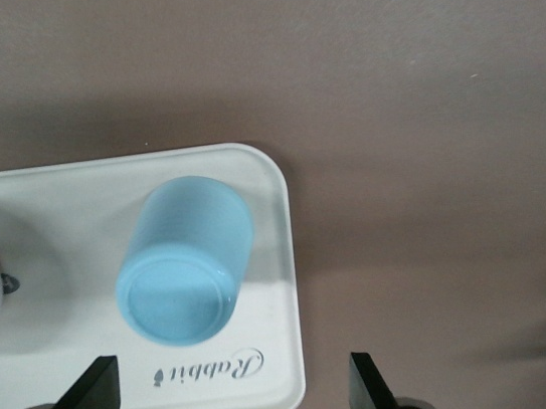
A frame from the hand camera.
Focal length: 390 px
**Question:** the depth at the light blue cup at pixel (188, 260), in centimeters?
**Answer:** Roughly 17.6 cm from the viewpoint.

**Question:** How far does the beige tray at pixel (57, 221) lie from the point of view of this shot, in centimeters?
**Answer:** It's 24.7 cm away.

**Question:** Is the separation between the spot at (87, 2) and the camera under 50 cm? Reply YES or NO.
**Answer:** YES

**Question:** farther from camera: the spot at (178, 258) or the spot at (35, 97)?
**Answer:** Probably the spot at (35, 97).

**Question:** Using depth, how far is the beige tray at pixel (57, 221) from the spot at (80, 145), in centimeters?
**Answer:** About 5.4 cm apart.

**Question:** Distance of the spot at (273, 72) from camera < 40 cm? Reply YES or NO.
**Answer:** YES

